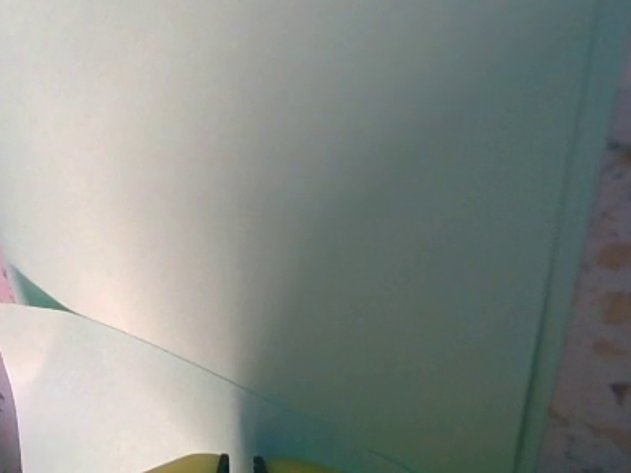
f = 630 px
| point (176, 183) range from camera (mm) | 77 |
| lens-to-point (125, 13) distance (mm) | 71 |
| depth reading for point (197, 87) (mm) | 69 |
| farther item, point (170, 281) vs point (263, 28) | point (170, 281) |
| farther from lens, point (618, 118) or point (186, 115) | point (186, 115) |
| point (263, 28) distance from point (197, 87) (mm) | 12 |
